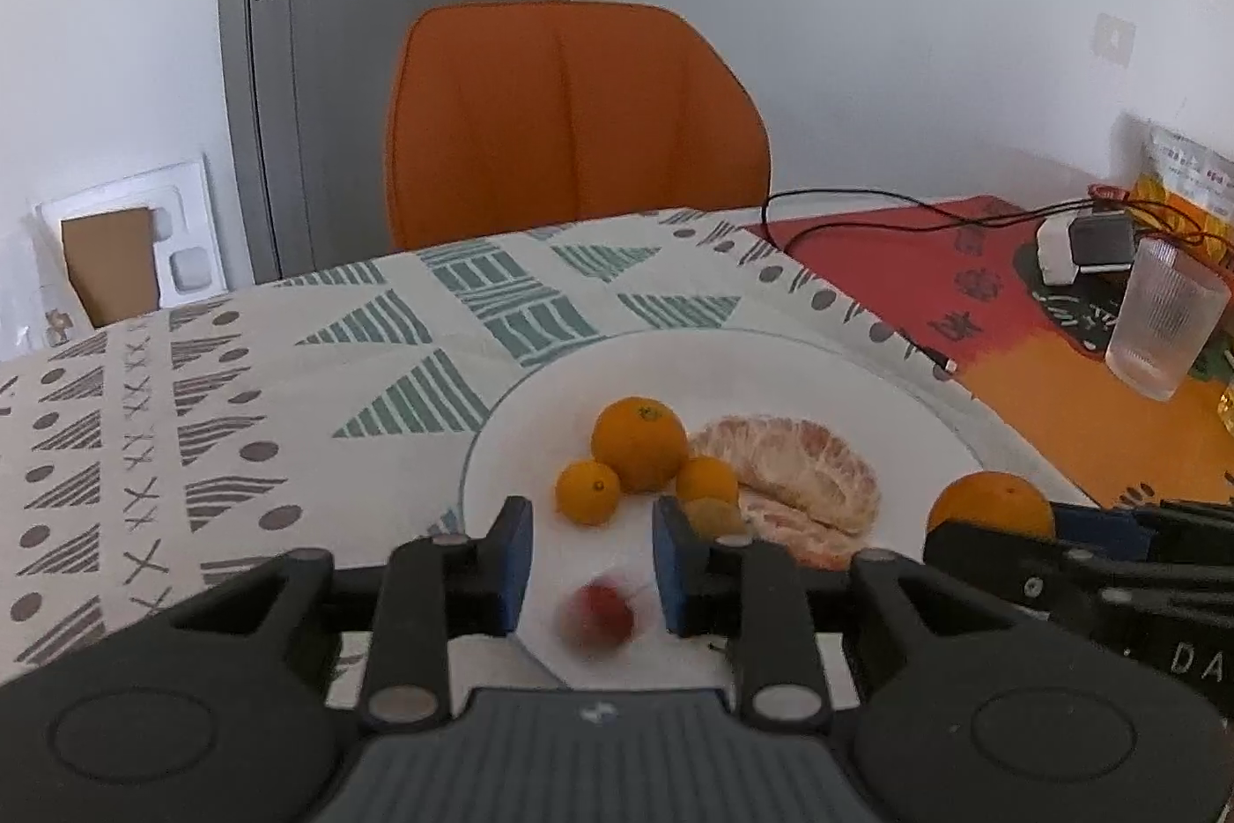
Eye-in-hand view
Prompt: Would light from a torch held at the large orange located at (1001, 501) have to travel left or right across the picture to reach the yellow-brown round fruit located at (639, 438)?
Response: Left.

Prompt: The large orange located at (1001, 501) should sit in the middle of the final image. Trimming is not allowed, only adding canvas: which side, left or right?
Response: Right.

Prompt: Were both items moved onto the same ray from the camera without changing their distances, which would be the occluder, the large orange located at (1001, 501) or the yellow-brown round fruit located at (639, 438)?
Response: The large orange.

